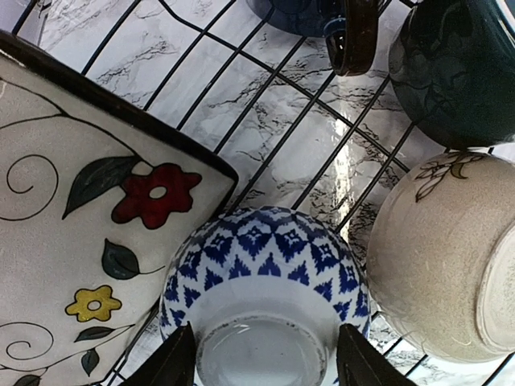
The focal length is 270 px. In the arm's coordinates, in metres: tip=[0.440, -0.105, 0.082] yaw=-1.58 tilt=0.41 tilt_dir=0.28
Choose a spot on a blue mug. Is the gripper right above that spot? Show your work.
Blue mug: at (348, 23)
Spot straight below the gripper: (265, 339)
Error right in the picture ≈ 0.035 m
Error up in the picture ≈ 0.119 m
Picture right, in the arm's axes = (cos(yaw), sin(yaw)) = (cos(-1.58), sin(-1.58)) = (-0.009, -1.000)
Picture up, in the arm's axes = (-sin(yaw), cos(yaw)) = (1.000, -0.009)
Move = error right · picture right + error up · picture up = 0.035 · (-0.009, -1.000) + 0.119 · (1.000, -0.009) = (0.119, -0.036) m
Goal = tip + move = (0.440, -0.105) + (0.119, -0.036) = (0.559, -0.141) m
Distance to move = √(0.119² + (-0.036)²) = 0.124 m
Lined up (within 0.02 m)? 0.124 ≥ 0.02, so no
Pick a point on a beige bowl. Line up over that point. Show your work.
Beige bowl: at (440, 259)
Spot straight below the gripper: (265, 339)
Error right in the picture ≈ 0.066 m
Error up in the picture ≈ 0.030 m
Picture right, in the arm's axes = (cos(yaw), sin(yaw)) = (cos(-1.58), sin(-1.58)) = (-0.009, -1.000)
Picture up, in the arm's axes = (-sin(yaw), cos(yaw)) = (1.000, -0.009)
Move = error right · picture right + error up · picture up = 0.066 · (-0.009, -1.000) + 0.030 · (1.000, -0.009) = (0.029, -0.066) m
Goal = tip + move = (0.440, -0.105) + (0.029, -0.066) = (0.469, -0.171) m
Distance to move = √(0.029² + (-0.066)²) = 0.072 m
Lined up before the move (within 0.02 m)? 0.072 ≥ 0.02, so no
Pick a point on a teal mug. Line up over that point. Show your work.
Teal mug: at (453, 50)
Spot straight below the gripper: (265, 339)
Error right in the picture ≈ 0.072 m
Error up in the picture ≈ 0.106 m
Picture right, in the arm's axes = (cos(yaw), sin(yaw)) = (cos(-1.58), sin(-1.58)) = (-0.009, -1.000)
Picture up, in the arm's axes = (-sin(yaw), cos(yaw)) = (1.000, -0.009)
Move = error right · picture right + error up · picture up = 0.072 · (-0.009, -1.000) + 0.106 · (1.000, -0.009) = (0.105, -0.073) m
Goal = tip + move = (0.440, -0.105) + (0.105, -0.073) = (0.545, -0.178) m
Distance to move = √(0.105² + (-0.073)²) = 0.128 m
Lined up before the move (within 0.02 m)? 0.128 ≥ 0.02, so no
